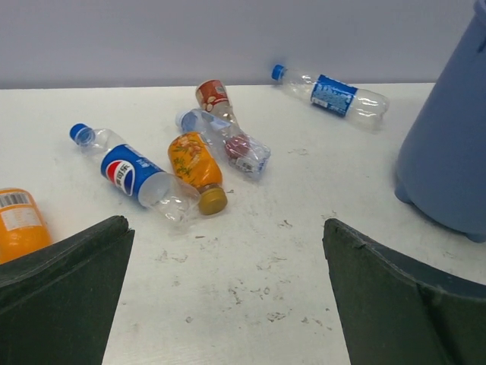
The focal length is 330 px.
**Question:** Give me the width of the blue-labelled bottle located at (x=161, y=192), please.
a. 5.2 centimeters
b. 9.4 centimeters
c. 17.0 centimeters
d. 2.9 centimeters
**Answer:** a. 5.2 centimeters

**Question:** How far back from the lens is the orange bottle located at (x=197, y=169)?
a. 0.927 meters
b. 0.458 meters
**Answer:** b. 0.458 meters

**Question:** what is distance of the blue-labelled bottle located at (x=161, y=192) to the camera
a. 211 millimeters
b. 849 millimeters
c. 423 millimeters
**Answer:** c. 423 millimeters

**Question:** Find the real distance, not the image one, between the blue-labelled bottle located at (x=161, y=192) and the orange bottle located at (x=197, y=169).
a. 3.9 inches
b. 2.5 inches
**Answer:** b. 2.5 inches

